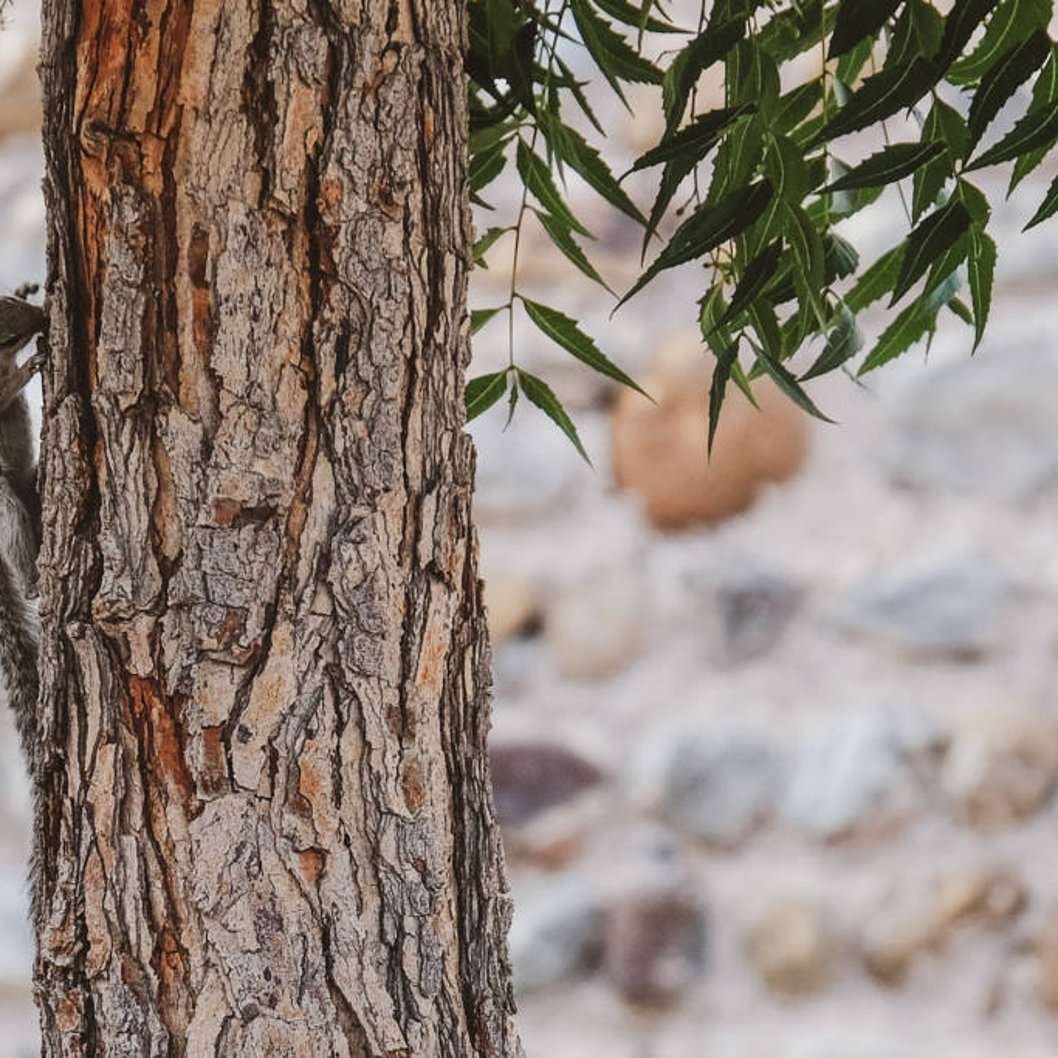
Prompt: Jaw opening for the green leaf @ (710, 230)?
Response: 1.7 cm

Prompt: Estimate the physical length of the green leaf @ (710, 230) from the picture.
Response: 8.0 cm

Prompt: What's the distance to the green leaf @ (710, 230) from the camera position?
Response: 104.7 cm

